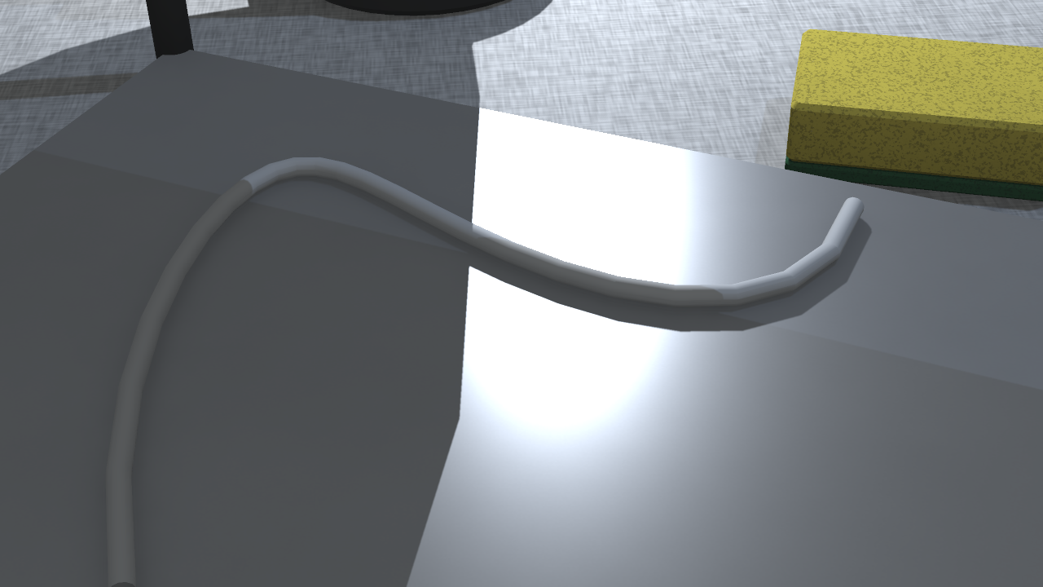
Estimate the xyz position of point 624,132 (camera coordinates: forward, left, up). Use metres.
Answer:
(0.576, -0.040, 0.063)

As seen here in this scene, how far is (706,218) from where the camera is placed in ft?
1.64

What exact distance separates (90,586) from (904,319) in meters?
0.25

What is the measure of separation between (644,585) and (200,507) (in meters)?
0.12

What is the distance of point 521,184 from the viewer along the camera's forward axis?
1.701ft

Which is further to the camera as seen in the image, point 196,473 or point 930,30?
point 930,30

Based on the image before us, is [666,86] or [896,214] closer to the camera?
[896,214]

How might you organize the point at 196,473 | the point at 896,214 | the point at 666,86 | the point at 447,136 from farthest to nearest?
the point at 666,86, the point at 447,136, the point at 896,214, the point at 196,473

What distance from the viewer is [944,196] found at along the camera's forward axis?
0.53m

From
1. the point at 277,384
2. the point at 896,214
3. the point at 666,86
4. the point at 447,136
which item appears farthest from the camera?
the point at 666,86

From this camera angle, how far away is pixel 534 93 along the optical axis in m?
0.60

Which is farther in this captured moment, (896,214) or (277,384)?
(896,214)

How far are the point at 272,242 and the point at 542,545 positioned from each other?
6.50 inches

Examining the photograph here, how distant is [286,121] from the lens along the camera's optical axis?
0.56 meters

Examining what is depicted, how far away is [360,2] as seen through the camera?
660 mm

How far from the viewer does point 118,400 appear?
16.46 inches

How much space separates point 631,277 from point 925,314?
91 mm

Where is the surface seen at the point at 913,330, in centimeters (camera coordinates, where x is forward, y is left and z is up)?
(44.7, -11.9, -1.1)

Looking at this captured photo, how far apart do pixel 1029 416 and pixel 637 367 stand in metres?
0.11

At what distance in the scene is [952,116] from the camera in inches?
20.49

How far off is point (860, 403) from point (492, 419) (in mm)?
105

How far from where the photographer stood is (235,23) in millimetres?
660

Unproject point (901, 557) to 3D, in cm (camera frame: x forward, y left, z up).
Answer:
(37.3, -9.6, -6.6)
